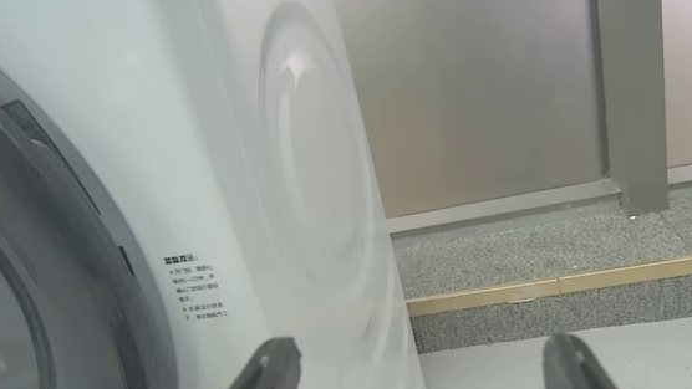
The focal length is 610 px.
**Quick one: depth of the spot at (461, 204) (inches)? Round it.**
55

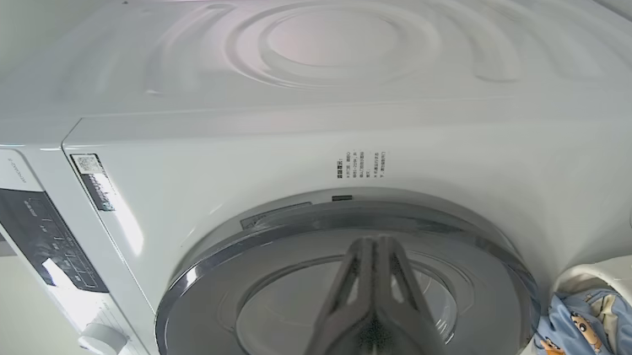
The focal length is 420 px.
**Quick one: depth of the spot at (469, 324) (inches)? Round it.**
21

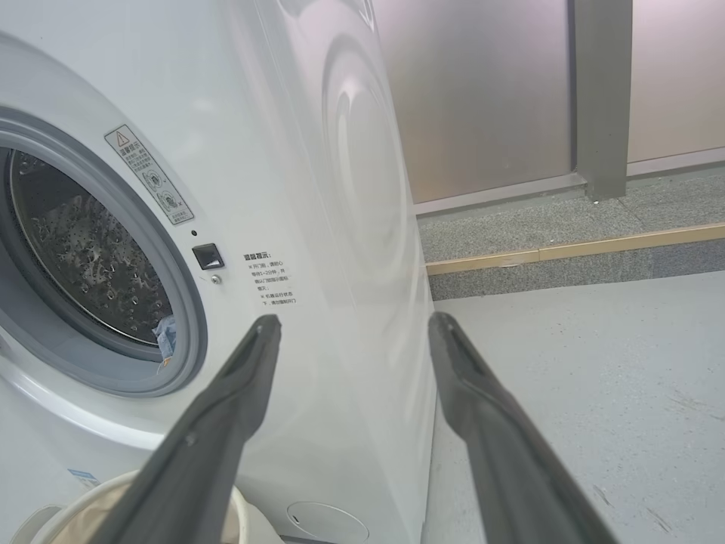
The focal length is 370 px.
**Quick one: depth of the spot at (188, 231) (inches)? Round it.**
12

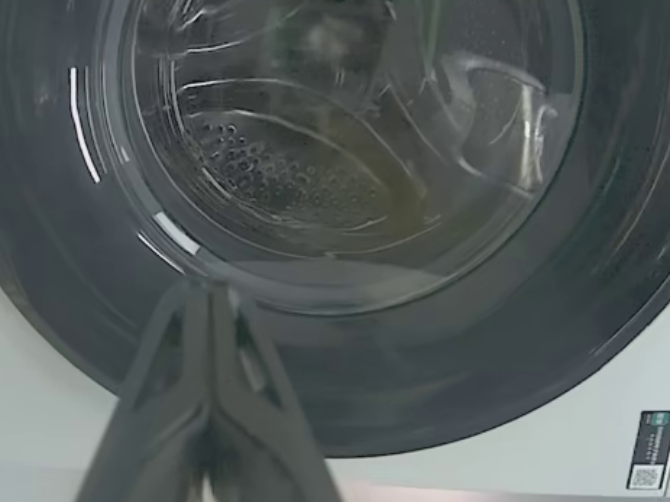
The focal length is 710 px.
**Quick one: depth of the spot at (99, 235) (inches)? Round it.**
18

